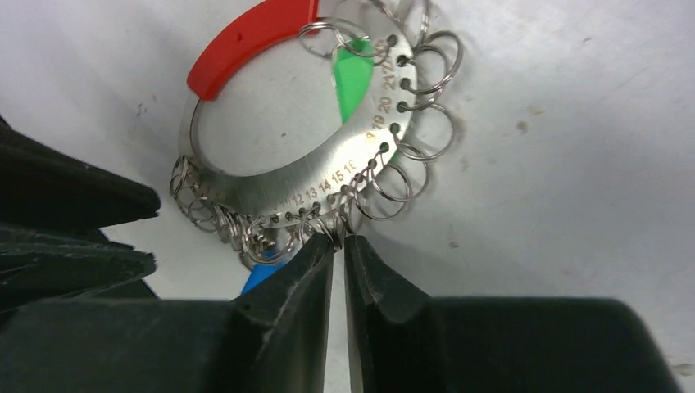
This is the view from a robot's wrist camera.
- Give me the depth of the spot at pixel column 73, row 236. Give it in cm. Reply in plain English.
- From the viewpoint of this photo, the spot at pixel column 73, row 236 is 12.7 cm away.
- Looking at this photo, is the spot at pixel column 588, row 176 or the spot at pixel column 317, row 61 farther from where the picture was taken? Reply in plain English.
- Comparing the spot at pixel column 317, row 61 and the spot at pixel column 588, row 176, the more distant object is the spot at pixel column 317, row 61.
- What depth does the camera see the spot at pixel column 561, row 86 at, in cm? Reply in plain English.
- The z-distance from the camera to the spot at pixel column 561, row 86 is 11.2 cm.
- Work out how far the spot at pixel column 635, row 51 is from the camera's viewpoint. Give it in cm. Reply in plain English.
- The estimated depth of the spot at pixel column 635, row 51 from the camera is 10.2 cm.
